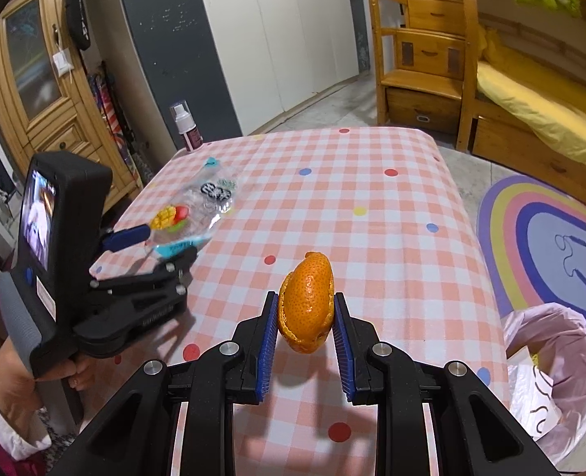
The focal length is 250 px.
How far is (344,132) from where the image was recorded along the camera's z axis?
344 millimetres

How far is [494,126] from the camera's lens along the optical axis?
2.512 feet

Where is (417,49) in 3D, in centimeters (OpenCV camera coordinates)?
(66.8, -104.6, 98.2)

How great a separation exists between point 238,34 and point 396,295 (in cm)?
138.0

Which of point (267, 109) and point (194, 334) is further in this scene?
point (267, 109)

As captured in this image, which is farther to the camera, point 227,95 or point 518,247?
point 227,95

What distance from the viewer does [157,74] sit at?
766 mm

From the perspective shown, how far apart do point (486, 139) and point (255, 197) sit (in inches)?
44.90

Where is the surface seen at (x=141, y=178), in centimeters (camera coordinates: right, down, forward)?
(-85.7, -33.2, 122.2)

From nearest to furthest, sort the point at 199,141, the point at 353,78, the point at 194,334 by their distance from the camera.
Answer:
1. the point at 194,334
2. the point at 199,141
3. the point at 353,78

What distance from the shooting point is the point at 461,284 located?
156 mm

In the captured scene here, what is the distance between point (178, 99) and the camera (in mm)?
900

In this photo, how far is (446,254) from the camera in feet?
0.58

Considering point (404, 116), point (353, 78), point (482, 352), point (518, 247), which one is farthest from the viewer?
point (353, 78)

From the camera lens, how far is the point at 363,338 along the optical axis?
0.09 metres

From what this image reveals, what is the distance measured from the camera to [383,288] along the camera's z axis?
0.17 metres

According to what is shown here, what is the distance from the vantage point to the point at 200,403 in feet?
0.17

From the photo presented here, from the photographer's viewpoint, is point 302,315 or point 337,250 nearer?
point 302,315

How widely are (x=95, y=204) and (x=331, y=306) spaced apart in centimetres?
12.2

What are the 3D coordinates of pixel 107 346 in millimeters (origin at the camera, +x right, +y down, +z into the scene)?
(-101, 58, 100)

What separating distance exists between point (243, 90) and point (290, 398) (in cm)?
137.0

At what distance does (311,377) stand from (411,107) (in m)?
1.36

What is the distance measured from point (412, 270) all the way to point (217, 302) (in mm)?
151
